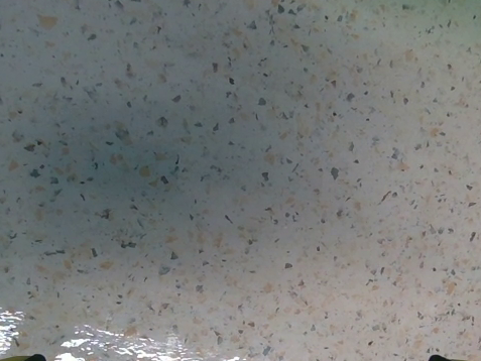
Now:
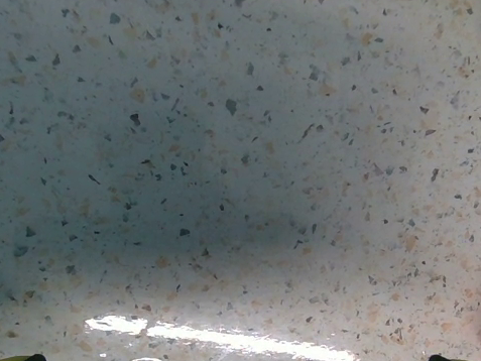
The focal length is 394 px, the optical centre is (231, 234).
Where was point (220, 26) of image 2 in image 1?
[334, 114]
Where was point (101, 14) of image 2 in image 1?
[253, 97]
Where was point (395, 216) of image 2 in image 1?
[441, 266]
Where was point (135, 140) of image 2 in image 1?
[263, 192]
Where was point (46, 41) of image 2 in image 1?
[211, 113]
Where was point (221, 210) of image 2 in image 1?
[317, 250]
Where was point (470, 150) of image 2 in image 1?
out of view
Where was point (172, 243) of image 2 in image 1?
[278, 273]
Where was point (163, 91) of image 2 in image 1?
[288, 157]
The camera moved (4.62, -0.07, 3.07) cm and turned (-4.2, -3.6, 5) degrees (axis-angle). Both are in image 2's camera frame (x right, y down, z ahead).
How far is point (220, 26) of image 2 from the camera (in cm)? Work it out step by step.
Same point in image 1: (334, 114)
Lens distortion: small
Corrected for the turn = (334, 114) rotated by (4.2, 3.6, -5) degrees = (351, 69)
Disparity in x = 351 − 220 = 131 px
Pixels from centre = 351 − 231 = 120 px
Depth = (focal length × move right − pixels from centre × move ahead) ÷ disparity = (394 × 4.62 − 120 × 3.07) ÷ 131 = (1820.28 − 368.4) ÷ 131 = 1451.88 ÷ 131 = 11.1 cm
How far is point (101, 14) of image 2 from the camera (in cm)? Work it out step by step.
Same point in image 1: (253, 97)
Lens distortion: small
Corrected for the turn = (253, 97) rotated by (4.2, 3.6, -5) degrees = (265, 60)
Disparity in x = 265 − 101 = 164 px
Pixels from centre = 265 − 231 = 34 px
Depth = (focal length × move right − pixels from centre × move ahead) ÷ disparity = (394 × 4.62 − 34 × 3.07) ÷ 164 = (1820.28 − 104.38) ÷ 164 = 1715.9 ÷ 164 = 10.5 cm
